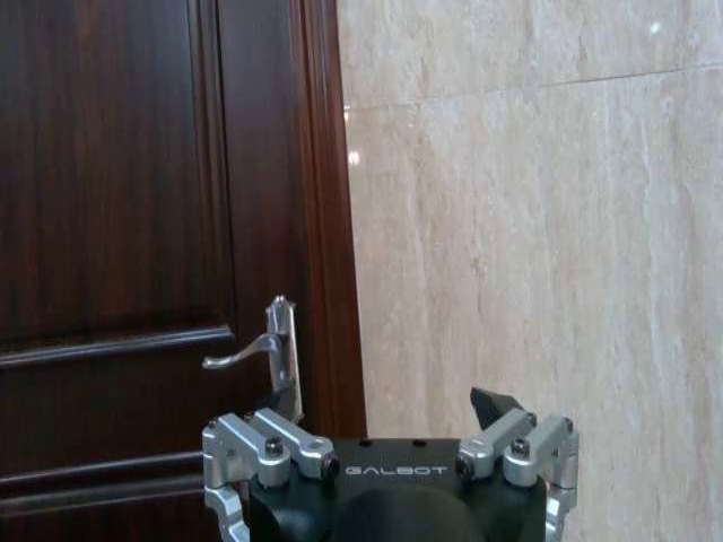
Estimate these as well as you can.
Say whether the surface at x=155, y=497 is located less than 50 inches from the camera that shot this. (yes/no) Yes
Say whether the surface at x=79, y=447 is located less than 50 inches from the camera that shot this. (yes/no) Yes
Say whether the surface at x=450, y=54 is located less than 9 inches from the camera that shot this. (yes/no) No
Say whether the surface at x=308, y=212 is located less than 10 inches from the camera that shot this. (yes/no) No
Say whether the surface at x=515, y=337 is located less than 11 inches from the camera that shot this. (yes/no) No
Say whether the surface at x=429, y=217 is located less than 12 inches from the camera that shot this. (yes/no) No
